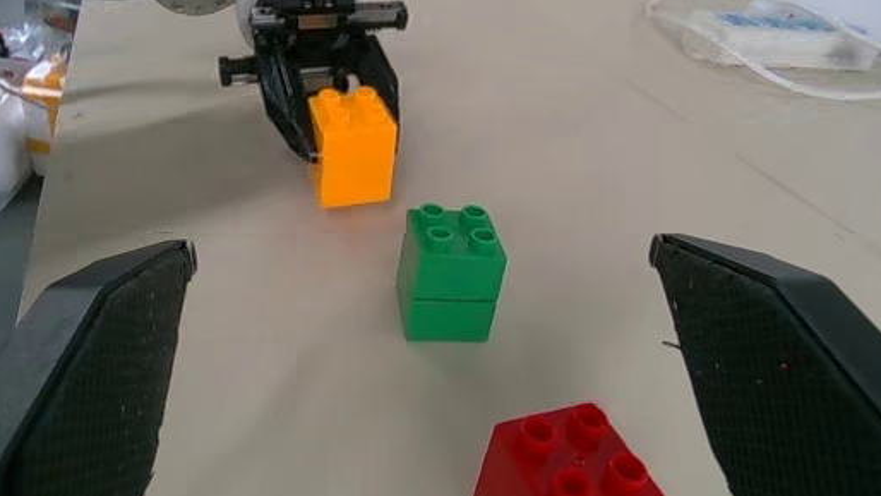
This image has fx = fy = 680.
Plotting raw top-origin pixel (x, y) centers on a standard y-up chart, which point sits nearer the chart's top, the orange-yellow cube located at (355, 124) or the green cube located at (453, 256)?
Answer: the green cube
Scanning the photo bottom row first and moving up, which gets encountered earlier, the orange-yellow cube located at (355, 124) or the green cube located at (453, 256)?
Answer: the green cube
